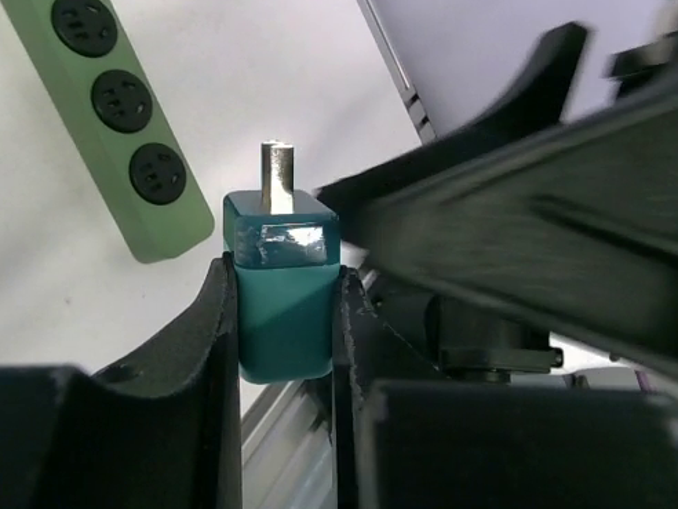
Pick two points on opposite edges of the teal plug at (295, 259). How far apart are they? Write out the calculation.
True size ~ 2.6 cm
Edge pixels: (234, 266), (340, 254)
Apparent size = sqrt((340 - 234)**2 + (266 - 254)**2) = 107 px
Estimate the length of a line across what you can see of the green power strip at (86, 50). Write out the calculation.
True size ~ 5.2 cm
Edge pixels: (40, 75), (123, 32)
Apparent size = sqrt((123 - 40)**2 + (75 - 32)**2) = 93 px
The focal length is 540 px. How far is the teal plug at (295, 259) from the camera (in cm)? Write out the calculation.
Depth = focal length * true size / apparent size = 540 * 2.6 / 107 = 13.1 cm
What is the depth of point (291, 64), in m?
0.461
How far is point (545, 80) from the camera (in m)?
0.184
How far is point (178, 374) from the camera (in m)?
0.074
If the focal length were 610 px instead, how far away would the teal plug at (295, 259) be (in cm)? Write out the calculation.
Depth = focal length * true size / apparent size = 610 * 2.6 / 107 = 14.8 cm
